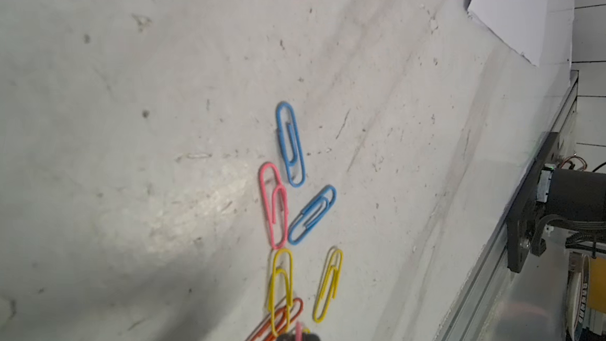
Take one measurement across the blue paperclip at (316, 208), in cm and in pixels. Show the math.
Real size ≈ 2.8 cm
Edge pixels: (288, 240), (334, 188)
Size in the image = √((334 − 288)² + (240 − 188)²) = 69 px
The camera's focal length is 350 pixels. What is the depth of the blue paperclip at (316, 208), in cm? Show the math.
Depth = focal length × real size / size in the image = 350 × 2.8 / 69 = 14.2 cm
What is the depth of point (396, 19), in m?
0.164
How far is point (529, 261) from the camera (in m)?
0.429
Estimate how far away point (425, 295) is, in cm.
22.3
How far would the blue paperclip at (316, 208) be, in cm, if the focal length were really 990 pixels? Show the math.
Depth = focal length × real size / size in the image = 990 × 2.8 / 69 = 40.2 cm
